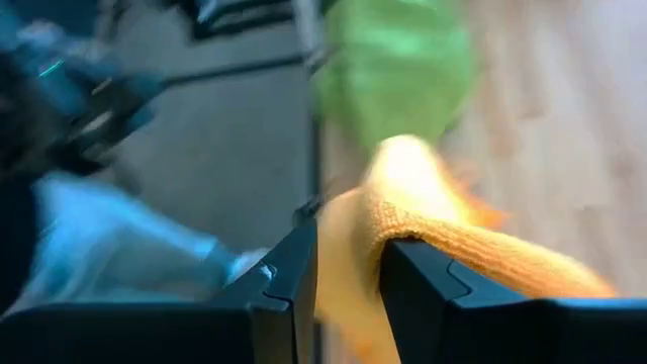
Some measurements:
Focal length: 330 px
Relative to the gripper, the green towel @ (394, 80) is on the right.
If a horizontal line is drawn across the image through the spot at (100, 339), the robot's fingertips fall above it.
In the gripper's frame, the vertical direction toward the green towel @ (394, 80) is up.
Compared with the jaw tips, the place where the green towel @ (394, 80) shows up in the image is higher.
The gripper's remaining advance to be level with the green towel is 311 mm.
